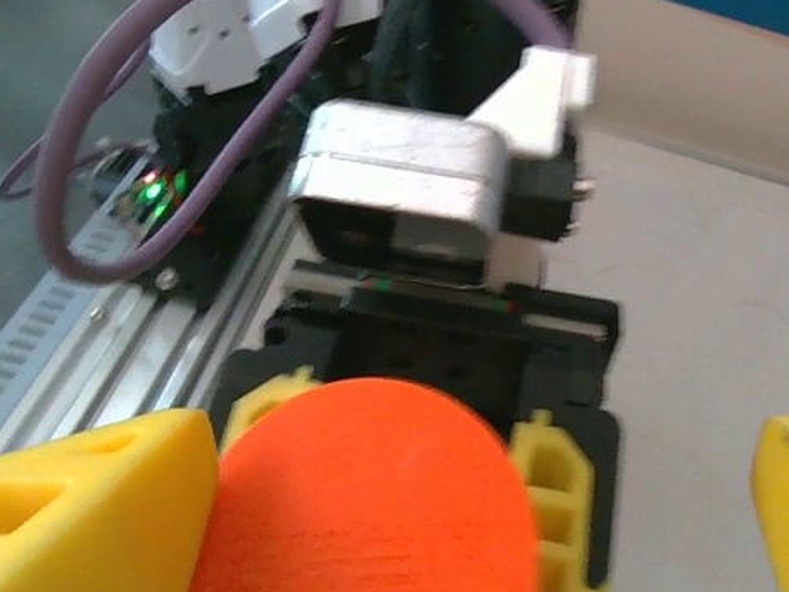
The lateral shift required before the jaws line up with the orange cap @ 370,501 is 16 millimetres to the left.
